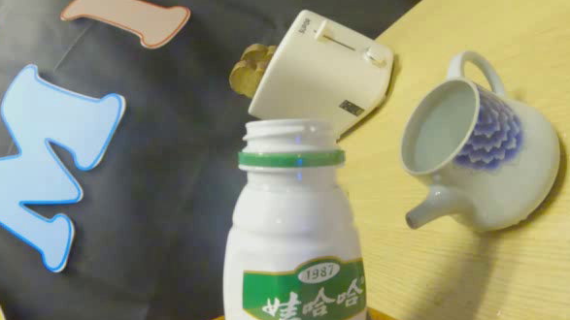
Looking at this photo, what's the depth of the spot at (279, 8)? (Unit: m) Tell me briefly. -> Depth: 0.689 m.
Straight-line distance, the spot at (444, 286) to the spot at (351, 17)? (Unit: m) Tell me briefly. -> Estimated: 0.742 m.
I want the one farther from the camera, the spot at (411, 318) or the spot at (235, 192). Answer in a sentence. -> It would be the spot at (235, 192).
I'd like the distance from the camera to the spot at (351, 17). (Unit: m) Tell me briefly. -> Looks like 0.707 m.
